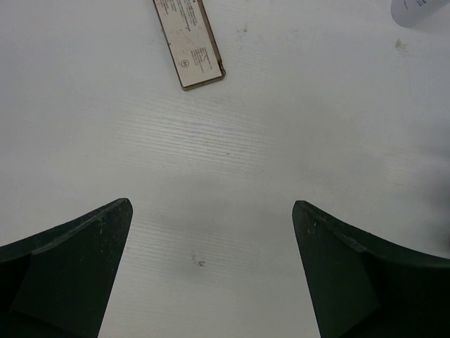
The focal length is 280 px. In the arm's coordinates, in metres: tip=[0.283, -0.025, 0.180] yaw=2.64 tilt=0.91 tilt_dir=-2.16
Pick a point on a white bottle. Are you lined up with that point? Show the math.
White bottle: pixel (408, 12)
Where the gripper would land if lowered straight down: (201, 191)
Error right in the picture: about 0.233 m
Error up in the picture: about 0.207 m
Picture right, in the arm's axes = (cos(yaw), sin(yaw)) = (cos(2.64), sin(2.64)) = (-0.877, 0.481)
Picture up, in the arm's axes = (-sin(yaw), cos(yaw)) = (-0.481, -0.877)
Move = error right * picture right + error up * picture up = 0.233 * (-0.877, 0.481) + 0.207 * (-0.481, -0.877) = (-0.304, -0.069) m
Goal = tip + move = (0.283, -0.025) + (-0.304, -0.069) = (-0.021, -0.094) m
Length of the move = sqrt((-0.304)^2 + (-0.069)^2) = 0.312 m
Lined up (within 0.02 m)? 0.312 >= 0.02, so no
